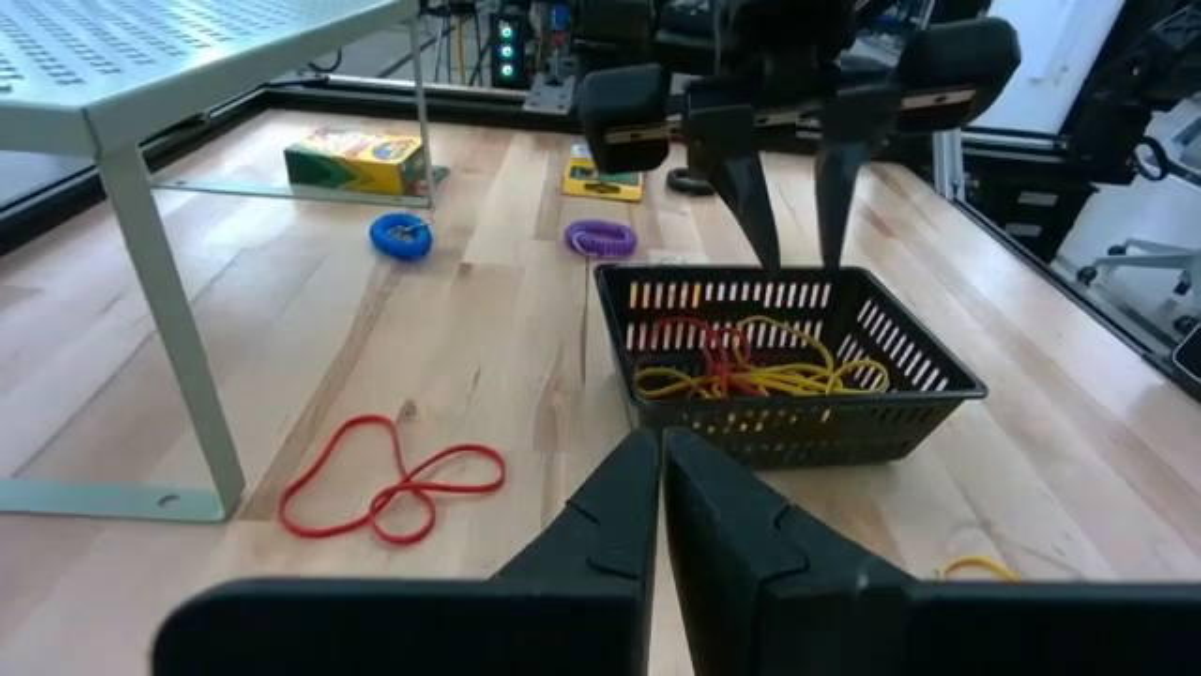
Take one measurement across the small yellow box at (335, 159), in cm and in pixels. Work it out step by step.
Real size ≈ 11.1 cm
Edges: (283, 155), (422, 166)
Size in pixels = √((422 - 283)² + (166 - 155)²) = 139 px
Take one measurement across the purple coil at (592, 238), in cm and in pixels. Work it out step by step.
Real size ≈ 5.4 cm
Edges: (565, 238), (635, 238)
Size in pixels = 635 - 565 = 70 px
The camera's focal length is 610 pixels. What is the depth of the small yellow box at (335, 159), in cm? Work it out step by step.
Depth = focal length · real size / size in pixels = 610 · 11.1 / 139 = 48.7 cm
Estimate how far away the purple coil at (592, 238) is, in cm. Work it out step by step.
Depth = focal length · real size / size in pixels = 610 · 5.4 / 70 = 47.1 cm
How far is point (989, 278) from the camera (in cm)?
48.0
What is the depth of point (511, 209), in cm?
50.7
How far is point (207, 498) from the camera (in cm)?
24.0
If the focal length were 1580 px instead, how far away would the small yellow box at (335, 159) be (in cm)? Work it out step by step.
Depth = focal length · real size / size in pixels = 1580 · 11.1 / 139 = 126.2 cm
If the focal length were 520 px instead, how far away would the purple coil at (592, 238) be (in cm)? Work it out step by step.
Depth = focal length · real size / size in pixels = 520 · 5.4 / 70 = 40.1 cm
